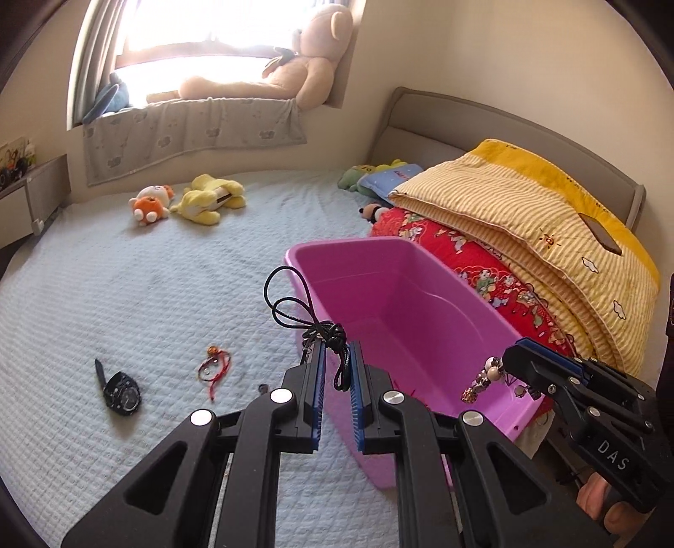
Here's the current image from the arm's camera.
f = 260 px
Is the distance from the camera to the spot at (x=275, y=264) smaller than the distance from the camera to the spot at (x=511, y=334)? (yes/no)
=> No.
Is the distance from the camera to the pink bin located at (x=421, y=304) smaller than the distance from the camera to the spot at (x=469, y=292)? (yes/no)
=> No.
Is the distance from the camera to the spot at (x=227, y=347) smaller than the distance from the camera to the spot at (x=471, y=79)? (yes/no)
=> Yes.
